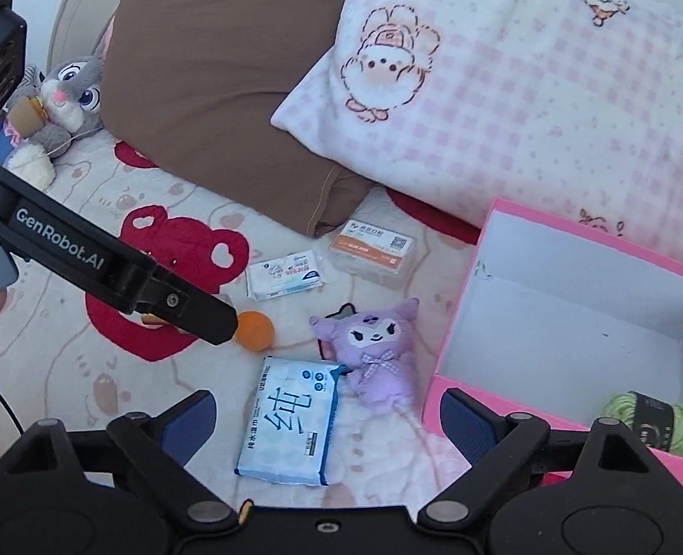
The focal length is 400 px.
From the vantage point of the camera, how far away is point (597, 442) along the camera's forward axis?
0.071 meters

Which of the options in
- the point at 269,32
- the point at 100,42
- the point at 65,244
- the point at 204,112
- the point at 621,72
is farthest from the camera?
the point at 100,42

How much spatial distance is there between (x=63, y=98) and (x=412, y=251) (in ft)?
2.584

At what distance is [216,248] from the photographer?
511 millimetres

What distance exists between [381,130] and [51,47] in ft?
3.763

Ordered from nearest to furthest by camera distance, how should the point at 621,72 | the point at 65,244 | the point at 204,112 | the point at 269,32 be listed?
the point at 65,244 < the point at 621,72 < the point at 269,32 < the point at 204,112

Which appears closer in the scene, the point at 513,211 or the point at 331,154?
the point at 513,211

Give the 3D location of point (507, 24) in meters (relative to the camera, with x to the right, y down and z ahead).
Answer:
(0.188, -0.290, 0.362)

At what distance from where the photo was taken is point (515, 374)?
1.196 feet

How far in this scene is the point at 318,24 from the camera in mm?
482

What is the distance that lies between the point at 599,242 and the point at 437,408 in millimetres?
231

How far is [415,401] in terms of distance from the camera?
35.8cm

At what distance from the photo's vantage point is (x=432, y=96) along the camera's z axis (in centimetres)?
40.4

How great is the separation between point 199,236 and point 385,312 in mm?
286

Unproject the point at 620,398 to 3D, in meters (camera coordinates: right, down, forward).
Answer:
(0.244, 0.100, 0.277)

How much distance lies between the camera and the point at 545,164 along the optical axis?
0.406 metres

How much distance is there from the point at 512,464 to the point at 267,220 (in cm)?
49.8

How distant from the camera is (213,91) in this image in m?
0.539

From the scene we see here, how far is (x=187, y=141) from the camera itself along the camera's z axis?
1.878 feet

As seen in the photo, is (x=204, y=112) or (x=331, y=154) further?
(x=204, y=112)

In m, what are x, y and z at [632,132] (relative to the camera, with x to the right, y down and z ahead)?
(0.336, -0.173, 0.354)

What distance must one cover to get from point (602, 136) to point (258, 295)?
44.1 cm

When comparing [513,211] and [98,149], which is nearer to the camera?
[513,211]
